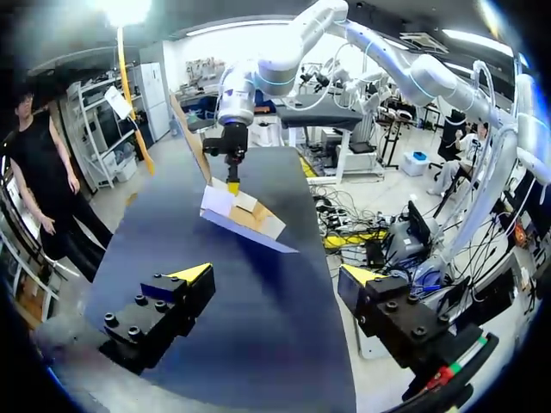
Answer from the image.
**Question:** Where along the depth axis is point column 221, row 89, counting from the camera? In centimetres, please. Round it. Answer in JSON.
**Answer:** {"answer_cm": 42}

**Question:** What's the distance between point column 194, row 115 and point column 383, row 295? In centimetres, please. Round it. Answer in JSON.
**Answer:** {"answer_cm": 423}

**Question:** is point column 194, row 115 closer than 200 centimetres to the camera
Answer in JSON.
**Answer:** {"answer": false}

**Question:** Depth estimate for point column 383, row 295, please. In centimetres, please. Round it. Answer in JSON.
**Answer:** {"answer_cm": 6}

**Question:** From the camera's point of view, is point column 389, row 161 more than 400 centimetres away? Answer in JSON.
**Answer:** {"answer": false}

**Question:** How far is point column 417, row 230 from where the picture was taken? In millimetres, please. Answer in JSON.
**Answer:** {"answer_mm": 843}

